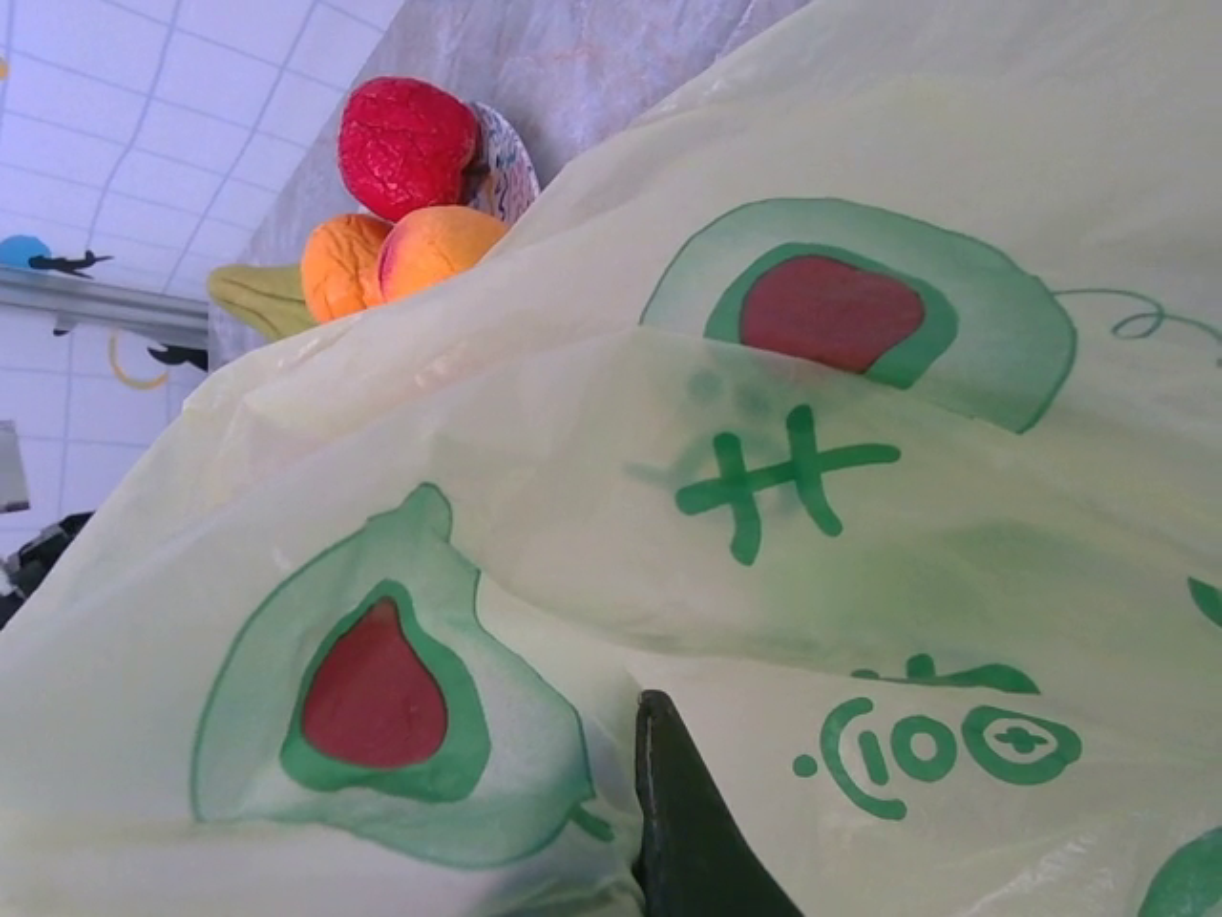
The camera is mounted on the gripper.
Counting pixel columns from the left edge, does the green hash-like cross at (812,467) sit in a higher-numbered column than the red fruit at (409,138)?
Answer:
Yes.
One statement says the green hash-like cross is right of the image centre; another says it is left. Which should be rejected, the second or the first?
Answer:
The second.
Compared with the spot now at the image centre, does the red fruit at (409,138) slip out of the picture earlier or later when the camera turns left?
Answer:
Later.
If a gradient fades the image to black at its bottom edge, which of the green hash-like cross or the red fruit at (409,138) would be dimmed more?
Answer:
The green hash-like cross.
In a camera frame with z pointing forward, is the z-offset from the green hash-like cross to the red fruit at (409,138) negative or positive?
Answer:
Positive.
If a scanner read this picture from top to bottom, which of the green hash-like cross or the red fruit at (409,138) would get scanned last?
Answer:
The green hash-like cross.
